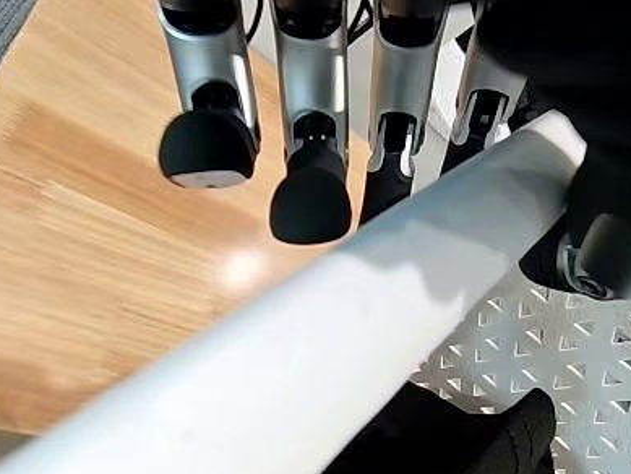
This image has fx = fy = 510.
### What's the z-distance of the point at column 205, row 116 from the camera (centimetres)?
12.1 centimetres.

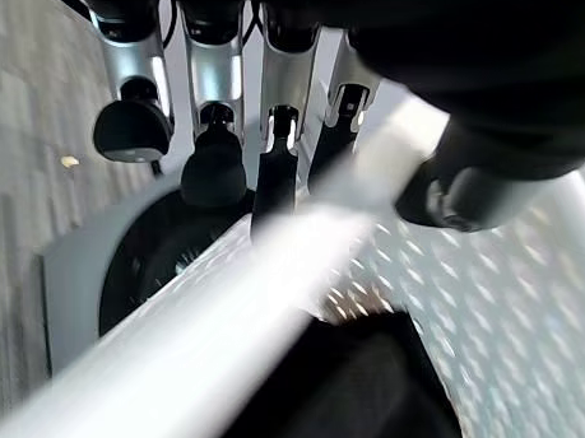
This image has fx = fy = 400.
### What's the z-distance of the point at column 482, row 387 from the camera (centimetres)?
19.3 centimetres.

